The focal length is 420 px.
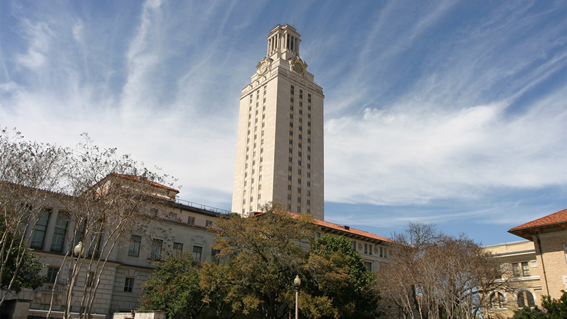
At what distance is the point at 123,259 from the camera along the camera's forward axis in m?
43.6

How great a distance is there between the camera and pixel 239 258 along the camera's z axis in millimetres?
36719

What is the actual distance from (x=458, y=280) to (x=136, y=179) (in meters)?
27.3

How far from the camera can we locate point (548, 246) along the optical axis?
33250 mm

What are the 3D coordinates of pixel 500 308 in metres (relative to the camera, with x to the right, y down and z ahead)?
(24.72, 16.94, 47.78)

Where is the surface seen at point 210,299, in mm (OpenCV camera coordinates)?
(-6617, 12659, 38062)

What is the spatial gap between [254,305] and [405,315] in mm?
20828

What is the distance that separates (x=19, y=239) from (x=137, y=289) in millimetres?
15497

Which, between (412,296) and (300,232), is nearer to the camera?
(300,232)

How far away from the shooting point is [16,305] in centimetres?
2602

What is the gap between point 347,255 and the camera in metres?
45.8

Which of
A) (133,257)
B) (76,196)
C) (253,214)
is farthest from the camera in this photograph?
(253,214)

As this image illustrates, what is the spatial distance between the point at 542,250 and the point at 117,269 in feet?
128

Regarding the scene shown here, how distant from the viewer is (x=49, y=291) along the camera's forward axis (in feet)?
125

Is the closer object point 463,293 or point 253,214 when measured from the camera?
point 463,293

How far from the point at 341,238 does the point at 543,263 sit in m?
20.1

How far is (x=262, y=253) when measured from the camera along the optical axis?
3706 cm

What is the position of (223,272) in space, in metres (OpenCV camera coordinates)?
(-5.32, 10.04, 37.34)

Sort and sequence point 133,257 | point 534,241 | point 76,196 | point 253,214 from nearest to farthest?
point 76,196 < point 534,241 < point 133,257 < point 253,214

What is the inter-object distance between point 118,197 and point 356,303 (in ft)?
97.8

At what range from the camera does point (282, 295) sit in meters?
36.9

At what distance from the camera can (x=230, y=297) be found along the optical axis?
1462 inches
